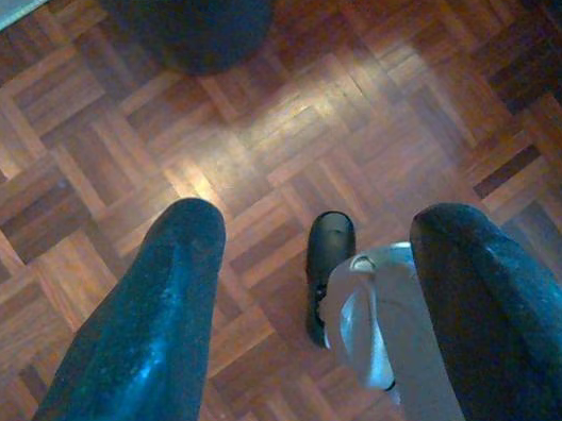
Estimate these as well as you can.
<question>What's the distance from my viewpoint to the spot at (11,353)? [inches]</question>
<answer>25.1</answer>
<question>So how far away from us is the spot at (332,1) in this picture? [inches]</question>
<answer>26.1</answer>
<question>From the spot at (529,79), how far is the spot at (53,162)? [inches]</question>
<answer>29.6</answer>
